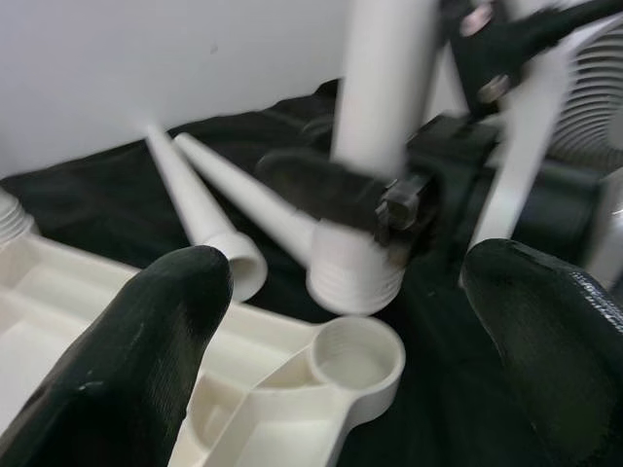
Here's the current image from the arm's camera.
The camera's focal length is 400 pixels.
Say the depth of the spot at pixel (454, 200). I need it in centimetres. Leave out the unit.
13.8
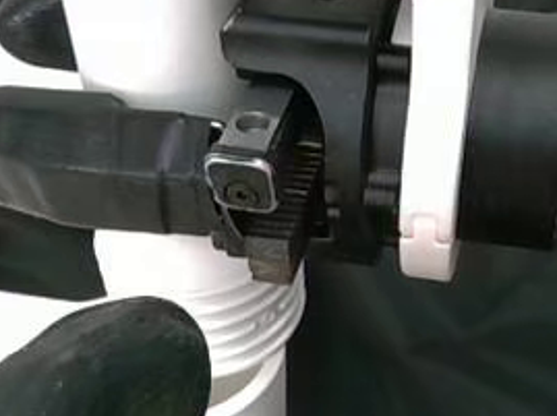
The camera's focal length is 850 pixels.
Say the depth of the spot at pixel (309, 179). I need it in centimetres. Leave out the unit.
15.8
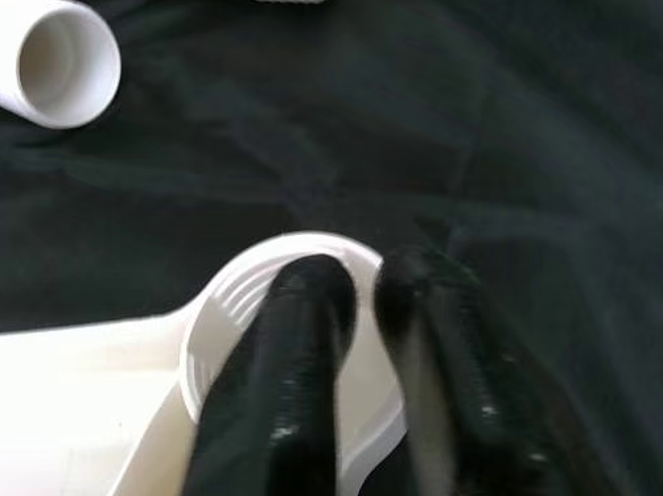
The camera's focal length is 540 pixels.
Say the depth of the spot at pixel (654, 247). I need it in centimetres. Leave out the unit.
16.2
